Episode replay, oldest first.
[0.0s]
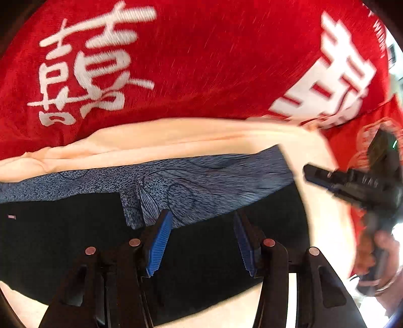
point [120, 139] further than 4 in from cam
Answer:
Yes
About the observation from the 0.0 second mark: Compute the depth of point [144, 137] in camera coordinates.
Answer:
7.6 in
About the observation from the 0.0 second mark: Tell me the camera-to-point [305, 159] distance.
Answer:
11.2 in
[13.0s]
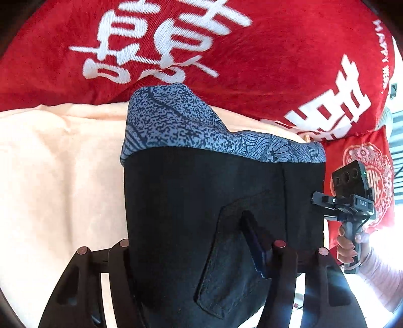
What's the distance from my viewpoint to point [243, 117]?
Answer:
10.4 in
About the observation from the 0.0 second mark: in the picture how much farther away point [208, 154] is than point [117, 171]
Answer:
1.8 in
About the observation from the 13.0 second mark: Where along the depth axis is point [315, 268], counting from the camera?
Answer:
2.0 in
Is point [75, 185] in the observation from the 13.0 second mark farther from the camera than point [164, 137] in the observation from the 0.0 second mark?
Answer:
No
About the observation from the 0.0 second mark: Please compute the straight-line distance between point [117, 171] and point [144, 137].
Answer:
2.2 in
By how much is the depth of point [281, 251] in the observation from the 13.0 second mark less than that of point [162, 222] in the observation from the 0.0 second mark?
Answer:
1.1 in
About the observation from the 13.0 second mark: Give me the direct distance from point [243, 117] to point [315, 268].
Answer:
10.2 in
